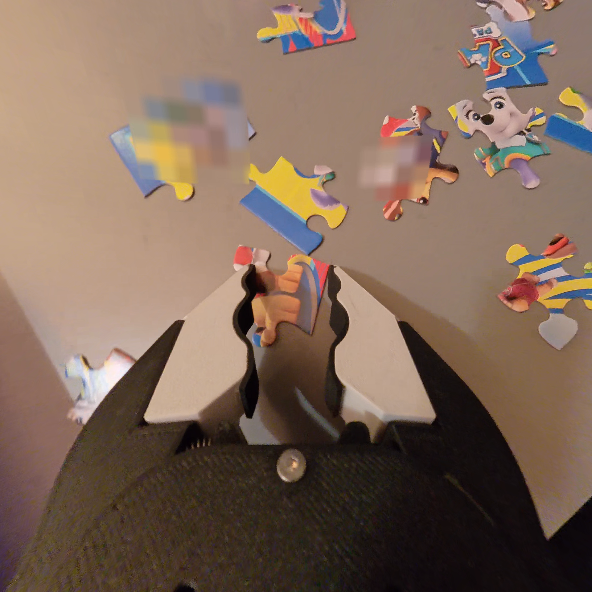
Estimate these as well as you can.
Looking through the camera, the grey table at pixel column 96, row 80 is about 7.3 inches away.
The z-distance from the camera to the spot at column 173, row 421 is 2.4 inches.
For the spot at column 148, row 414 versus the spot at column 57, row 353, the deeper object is the spot at column 57, row 353.
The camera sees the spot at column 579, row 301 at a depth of 5.8 inches.
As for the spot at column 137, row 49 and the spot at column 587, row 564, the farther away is the spot at column 137, row 49.
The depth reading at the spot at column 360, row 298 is 4.2 inches.
